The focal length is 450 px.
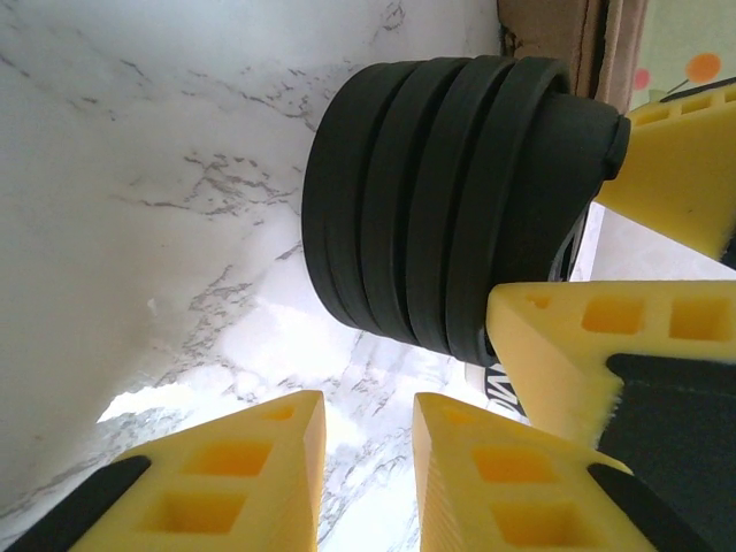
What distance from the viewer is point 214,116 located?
9.4 cm

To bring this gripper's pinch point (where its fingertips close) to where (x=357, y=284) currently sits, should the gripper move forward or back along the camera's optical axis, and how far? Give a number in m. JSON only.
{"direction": "forward", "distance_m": 0.026}

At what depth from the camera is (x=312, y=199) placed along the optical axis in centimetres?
11.8

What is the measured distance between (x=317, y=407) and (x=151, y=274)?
42 millimetres

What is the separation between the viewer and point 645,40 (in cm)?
27.4

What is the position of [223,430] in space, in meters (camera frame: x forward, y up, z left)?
(0.071, -0.025, 0.023)

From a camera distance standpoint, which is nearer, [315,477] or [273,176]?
[315,477]

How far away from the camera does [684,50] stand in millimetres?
265

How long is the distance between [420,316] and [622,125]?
65 millimetres

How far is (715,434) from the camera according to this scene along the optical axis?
0.204ft

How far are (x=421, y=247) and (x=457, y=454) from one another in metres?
0.051

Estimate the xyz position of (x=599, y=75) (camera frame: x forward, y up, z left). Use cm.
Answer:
(17.0, 7.6, -8.9)

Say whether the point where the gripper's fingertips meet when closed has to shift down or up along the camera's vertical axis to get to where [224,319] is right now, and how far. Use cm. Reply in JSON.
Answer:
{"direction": "up", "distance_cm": 1.9}

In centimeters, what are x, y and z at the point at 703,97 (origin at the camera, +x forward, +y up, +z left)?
(14.1, 5.6, -10.6)

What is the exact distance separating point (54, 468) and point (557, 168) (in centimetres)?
11.6

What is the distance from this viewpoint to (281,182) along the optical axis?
114mm

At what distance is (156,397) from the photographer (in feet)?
0.312

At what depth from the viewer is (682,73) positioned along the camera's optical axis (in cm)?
27.2

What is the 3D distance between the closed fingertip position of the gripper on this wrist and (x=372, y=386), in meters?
0.080

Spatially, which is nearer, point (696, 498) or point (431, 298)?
point (696, 498)

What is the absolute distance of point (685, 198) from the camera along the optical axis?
147 mm

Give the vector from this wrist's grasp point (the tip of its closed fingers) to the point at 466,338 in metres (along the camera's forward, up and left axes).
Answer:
(0.013, 0.014, -0.023)

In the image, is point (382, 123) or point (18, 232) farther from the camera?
point (382, 123)

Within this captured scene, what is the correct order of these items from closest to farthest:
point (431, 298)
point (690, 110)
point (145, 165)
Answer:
point (145, 165) < point (431, 298) < point (690, 110)

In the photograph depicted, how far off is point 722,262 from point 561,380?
0.397 ft

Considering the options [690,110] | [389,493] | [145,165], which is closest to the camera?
[145,165]

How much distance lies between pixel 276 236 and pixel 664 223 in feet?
0.437
